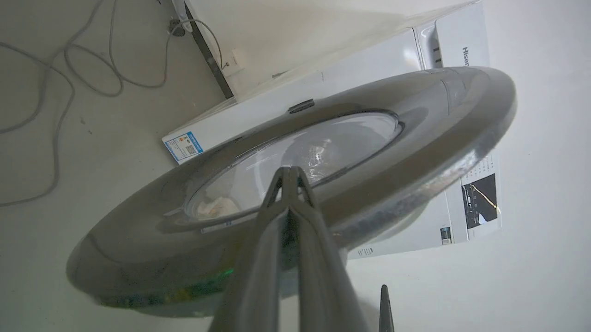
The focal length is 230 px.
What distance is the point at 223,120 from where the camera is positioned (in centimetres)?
60.7

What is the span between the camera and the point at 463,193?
544 millimetres

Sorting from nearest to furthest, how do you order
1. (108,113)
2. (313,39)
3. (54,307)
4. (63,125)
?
1. (54,307)
2. (63,125)
3. (108,113)
4. (313,39)

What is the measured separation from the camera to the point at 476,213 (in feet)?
1.838

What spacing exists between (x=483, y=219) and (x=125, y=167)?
945mm

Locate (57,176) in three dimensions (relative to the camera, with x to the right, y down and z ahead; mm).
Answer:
(-494, 36, 451)

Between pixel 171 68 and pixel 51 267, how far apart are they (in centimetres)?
68.8

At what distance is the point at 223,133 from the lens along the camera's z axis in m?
0.623

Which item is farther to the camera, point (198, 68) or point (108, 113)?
point (198, 68)

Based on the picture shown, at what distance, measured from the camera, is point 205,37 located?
1035mm

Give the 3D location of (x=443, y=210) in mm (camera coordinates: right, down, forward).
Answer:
(384, 129, 570)

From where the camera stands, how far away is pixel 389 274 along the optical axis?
4.241 ft

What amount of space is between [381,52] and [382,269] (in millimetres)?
1243

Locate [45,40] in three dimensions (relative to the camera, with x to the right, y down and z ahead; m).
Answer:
(-0.572, -0.277, 0.483)

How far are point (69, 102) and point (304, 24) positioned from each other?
840mm

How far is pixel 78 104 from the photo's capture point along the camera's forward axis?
522mm

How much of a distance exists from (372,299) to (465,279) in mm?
538

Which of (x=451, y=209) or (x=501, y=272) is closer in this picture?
(x=451, y=209)

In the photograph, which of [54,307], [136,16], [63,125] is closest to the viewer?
[54,307]

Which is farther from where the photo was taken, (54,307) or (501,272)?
(501,272)

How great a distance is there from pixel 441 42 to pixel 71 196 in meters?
0.824

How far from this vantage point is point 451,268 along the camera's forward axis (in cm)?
117.3

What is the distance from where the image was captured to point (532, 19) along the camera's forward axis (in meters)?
0.695
